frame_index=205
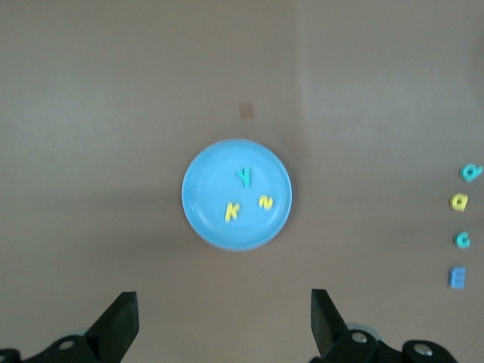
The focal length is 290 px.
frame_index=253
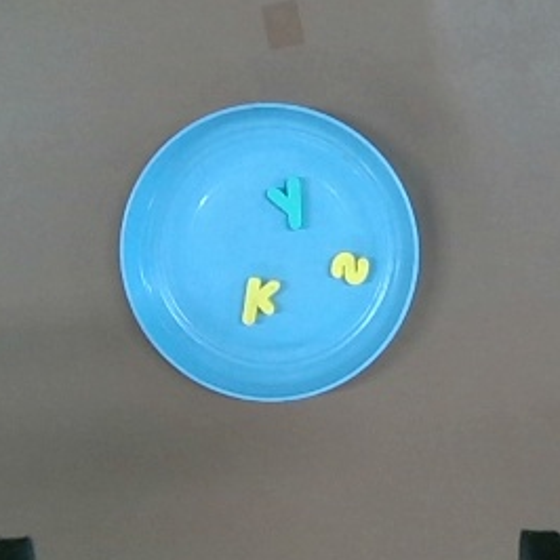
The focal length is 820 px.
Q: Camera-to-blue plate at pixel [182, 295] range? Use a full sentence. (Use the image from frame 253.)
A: The z-distance from the camera to the blue plate at pixel [182, 295] is 0.561 metres.
